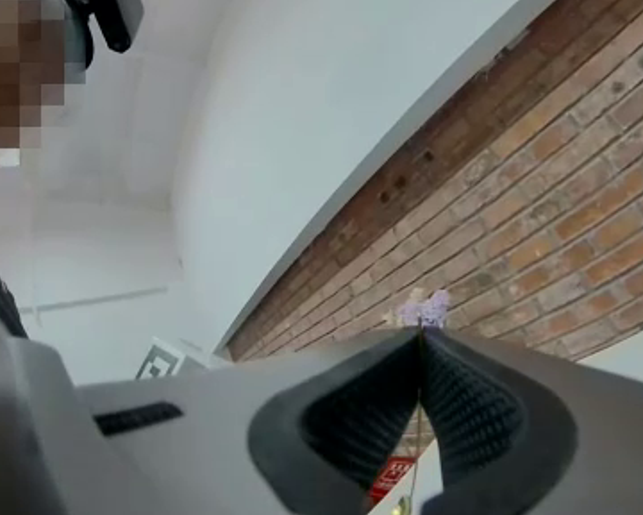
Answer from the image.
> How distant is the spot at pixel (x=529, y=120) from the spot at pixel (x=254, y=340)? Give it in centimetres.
199.5
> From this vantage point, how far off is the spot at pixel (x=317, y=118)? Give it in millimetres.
770
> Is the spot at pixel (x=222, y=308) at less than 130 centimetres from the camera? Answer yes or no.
No
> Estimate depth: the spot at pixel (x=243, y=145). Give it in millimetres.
1236
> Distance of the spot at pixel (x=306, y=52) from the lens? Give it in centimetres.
77.7
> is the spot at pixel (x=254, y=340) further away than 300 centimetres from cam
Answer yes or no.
No
